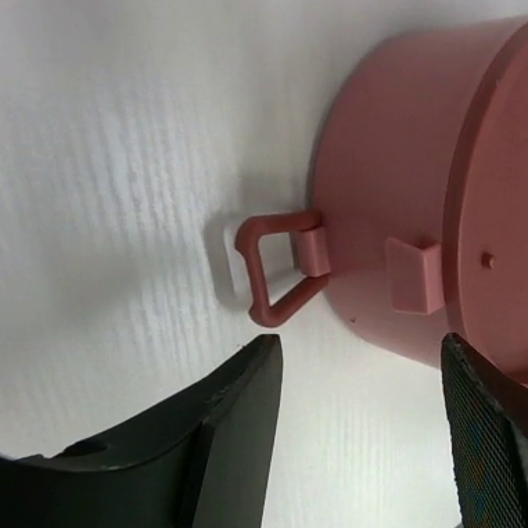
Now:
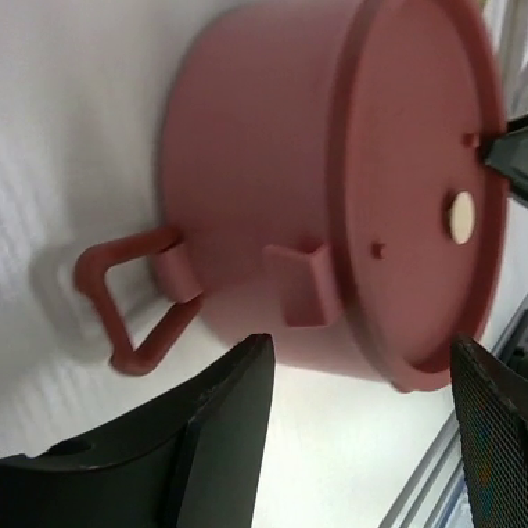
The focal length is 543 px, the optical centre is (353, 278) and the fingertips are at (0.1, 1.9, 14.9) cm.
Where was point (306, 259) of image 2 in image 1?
[418, 253]
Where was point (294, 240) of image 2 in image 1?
[413, 237]
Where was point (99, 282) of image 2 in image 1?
[253, 246]
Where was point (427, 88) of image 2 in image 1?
out of view
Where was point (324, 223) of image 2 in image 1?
[441, 227]
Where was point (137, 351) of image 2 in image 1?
[271, 309]
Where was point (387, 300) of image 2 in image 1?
[490, 307]
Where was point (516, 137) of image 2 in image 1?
out of view
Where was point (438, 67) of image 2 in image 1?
out of view
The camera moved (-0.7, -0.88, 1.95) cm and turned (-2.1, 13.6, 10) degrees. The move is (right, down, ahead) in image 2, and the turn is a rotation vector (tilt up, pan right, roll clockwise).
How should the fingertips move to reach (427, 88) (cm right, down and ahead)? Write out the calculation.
Match in image 1: out of view, so can't triangulate
Depth ≈ 19.0 cm
Right of the camera = (x − centre x) × depth / focal length = (427 − 353) × 19.0 / 543 = 2.6 cm
Down from the camera = (y − centre y) × depth / focal length = (88 − 278) × 19.0 / 543 = -6.6 cm
Offset = (right, down, depth) − fingertips = (2.6, -6.6, 19.0) − (0.1, 1.9, 14.9) = (2.5, -8.5, 4.1) cm
Between the fingers? no
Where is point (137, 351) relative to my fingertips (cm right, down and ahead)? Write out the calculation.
Match in image 1: (271, 309)
Lens distortion: small
Without the rotation = (271, 309) rotated by (2.1, -13.6, -10) degrees = (138, 317)
Shift in y = 317 − 351 = -34 px
Pixels from centre = 317 − 278 = 39 px
Depth = (focal length × move down − pixels from centre × move ahead) / shift = (543 × (-0.88) − 39 × 1.95) / (-34) = (-477.84 − 76.05) / (-34) = -553.89 / (-34) = 16.3 cm
Right of the camera = (x − centre x) × depth / focal length = (137 − 353) × 16.3 / 543 = -6.5 cm
Down from the camera = (y − centre y) × depth / focal length = (351 − 278) × 16.3 / 543 = 2.2 cm
Offset = (right, down, depth) − fingertips = (-6.5, 2.2, 16.3) − (0.1, 1.9, 14.9) = (-6.6, 0.3, 1.4) cm
Between the fingers? no
